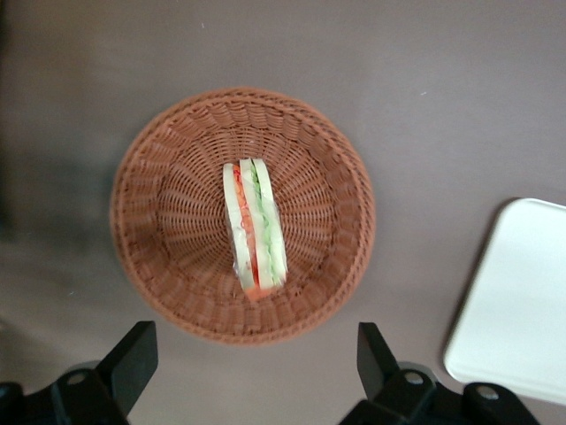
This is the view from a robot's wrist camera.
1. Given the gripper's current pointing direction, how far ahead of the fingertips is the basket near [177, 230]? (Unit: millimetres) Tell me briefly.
Roughly 263 mm ahead of the tips.
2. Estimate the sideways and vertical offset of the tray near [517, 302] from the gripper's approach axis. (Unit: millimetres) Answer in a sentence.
The gripper should go 325 mm right and 109 mm down.
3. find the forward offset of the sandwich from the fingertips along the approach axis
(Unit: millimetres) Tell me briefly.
Something like 181 mm.
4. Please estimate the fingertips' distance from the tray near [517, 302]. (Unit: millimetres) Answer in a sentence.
That's about 441 mm.
